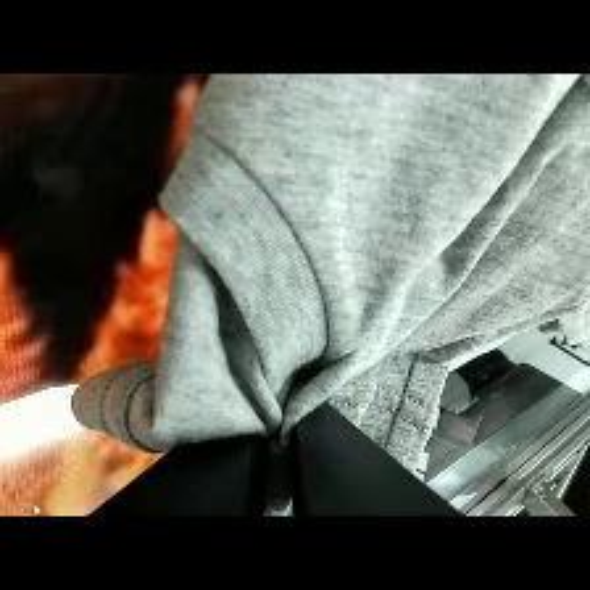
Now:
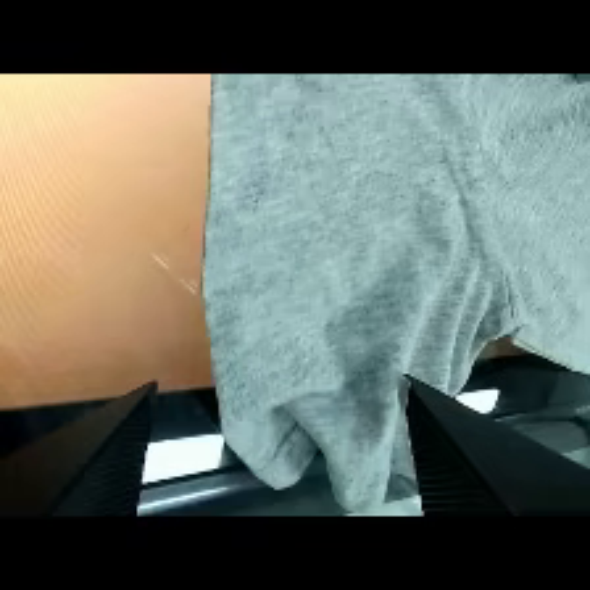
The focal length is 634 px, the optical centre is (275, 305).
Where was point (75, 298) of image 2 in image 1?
out of view
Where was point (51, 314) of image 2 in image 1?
out of view
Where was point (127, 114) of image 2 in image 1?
out of view
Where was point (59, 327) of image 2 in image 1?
out of view
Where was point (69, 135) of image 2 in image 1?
out of view
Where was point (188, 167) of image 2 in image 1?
out of view
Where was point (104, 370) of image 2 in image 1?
out of view
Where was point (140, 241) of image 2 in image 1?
out of view
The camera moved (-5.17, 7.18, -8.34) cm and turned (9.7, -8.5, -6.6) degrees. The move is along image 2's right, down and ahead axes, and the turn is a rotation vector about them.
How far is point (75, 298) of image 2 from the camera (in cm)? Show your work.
Same point in image 1: out of view, so can't triangulate
Estimated depth ≈ 18.9 cm
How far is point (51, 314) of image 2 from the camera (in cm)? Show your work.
Same point in image 1: out of view, so can't triangulate
Estimated depth ≈ 18.7 cm
